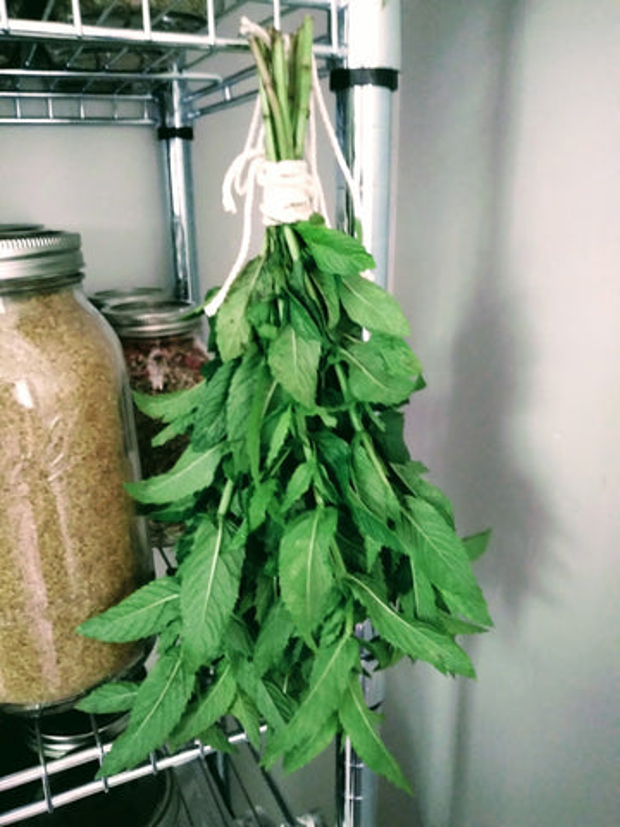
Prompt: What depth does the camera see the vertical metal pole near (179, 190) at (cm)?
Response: About 80.4 cm from the camera.

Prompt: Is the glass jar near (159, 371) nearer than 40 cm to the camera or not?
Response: no

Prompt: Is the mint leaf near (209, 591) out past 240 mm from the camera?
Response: yes

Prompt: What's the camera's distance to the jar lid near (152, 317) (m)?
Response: Roughly 0.653 m from the viewpoint.

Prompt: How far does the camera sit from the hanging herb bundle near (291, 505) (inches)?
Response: About 20.5 in from the camera.

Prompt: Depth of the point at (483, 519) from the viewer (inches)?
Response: That's 28.5 in.

